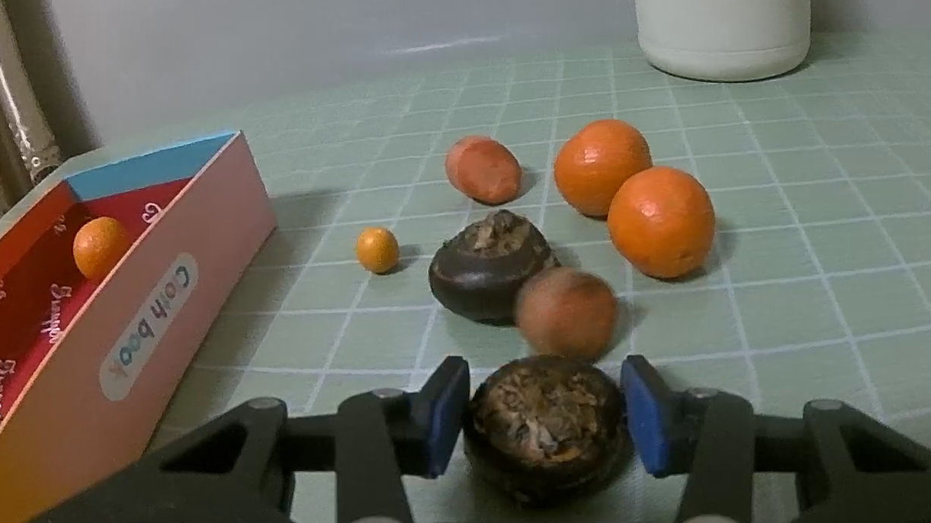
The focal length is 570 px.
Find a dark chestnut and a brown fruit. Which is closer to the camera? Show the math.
Dark chestnut: pixel (544, 428), depth ≈ 11.8 cm
Brown fruit: pixel (566, 307), depth ≈ 16.7 cm
Depths: 11.8 < 16.7
Closer to the camera: dark chestnut
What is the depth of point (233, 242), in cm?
24.7
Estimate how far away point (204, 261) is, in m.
0.221
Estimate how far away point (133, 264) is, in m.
0.173
